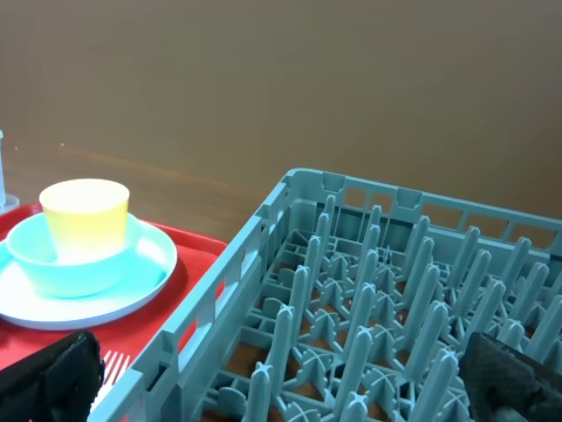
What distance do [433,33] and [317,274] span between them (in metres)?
0.349

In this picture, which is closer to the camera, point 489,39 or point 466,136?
point 489,39

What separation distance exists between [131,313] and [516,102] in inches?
20.76

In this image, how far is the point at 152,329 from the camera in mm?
341

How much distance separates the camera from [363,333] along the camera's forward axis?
25.1cm

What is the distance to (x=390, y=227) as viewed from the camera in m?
0.479

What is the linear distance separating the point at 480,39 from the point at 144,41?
495 millimetres

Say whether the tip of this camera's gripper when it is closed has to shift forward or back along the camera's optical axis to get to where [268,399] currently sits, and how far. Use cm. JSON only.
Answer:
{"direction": "forward", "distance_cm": 16.3}

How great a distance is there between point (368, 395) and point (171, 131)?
53.2 cm

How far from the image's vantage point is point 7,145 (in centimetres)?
70.3

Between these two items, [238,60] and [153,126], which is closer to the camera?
[238,60]

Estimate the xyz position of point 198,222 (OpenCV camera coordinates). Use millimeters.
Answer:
(-116, 16, 533)

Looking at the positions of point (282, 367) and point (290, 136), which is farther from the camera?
point (290, 136)

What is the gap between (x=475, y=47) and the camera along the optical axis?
1.584 feet

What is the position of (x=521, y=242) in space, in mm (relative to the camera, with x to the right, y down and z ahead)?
(271, 35, 425)

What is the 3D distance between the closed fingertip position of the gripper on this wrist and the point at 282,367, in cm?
19.5

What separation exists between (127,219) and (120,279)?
6.0 centimetres

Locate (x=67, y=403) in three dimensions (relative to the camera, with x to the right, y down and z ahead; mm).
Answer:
(-47, 42, 82)

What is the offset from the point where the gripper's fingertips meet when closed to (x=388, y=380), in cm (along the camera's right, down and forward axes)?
(8.1, 9.3, 19.1)

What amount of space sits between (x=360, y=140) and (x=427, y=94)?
0.366ft

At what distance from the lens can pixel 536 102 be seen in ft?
1.598

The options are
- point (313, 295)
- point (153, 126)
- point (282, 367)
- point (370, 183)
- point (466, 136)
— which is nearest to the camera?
point (282, 367)

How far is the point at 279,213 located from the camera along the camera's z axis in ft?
1.404

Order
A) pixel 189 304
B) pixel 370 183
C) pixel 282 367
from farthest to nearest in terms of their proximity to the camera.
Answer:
1. pixel 370 183
2. pixel 282 367
3. pixel 189 304

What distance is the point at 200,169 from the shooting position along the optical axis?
67.2cm

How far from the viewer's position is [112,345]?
0.319 metres

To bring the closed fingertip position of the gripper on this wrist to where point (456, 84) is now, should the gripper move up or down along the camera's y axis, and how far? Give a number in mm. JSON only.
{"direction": "up", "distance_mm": 203}
